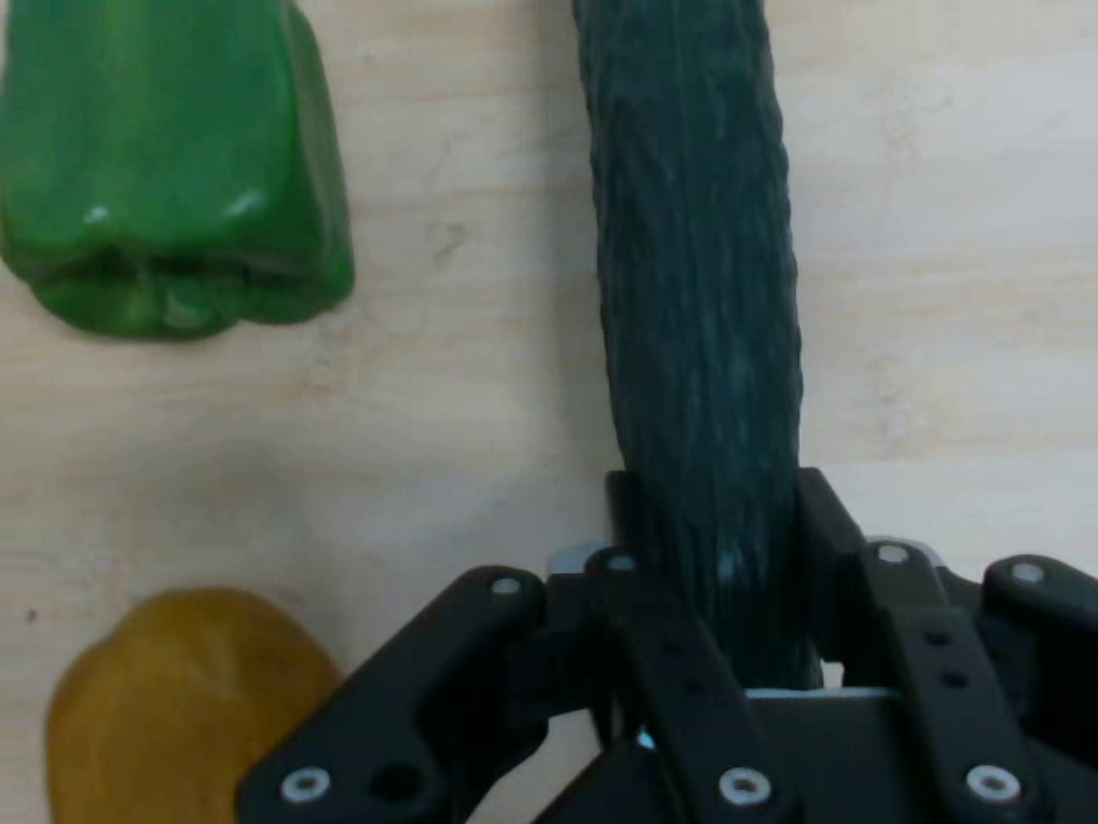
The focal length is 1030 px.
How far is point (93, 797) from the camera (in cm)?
17.4
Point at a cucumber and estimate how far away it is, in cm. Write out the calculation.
Position in the image: (695, 328)
Edge pixels: (605, 352), (800, 334)
Size in pixels = √((800 - 605)² + (352 - 334)²) = 196 px
Actual size ≈ 3.5 cm
Depth = focal length · actual size / size in pixels = 1030 · 3.5 / 196 = 18.4 cm
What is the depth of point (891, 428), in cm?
22.9
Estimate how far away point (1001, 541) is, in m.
0.223
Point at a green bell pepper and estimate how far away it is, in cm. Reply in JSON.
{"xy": [168, 158], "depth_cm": 18.9}
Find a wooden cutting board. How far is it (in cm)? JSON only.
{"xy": [465, 376], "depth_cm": 23.6}
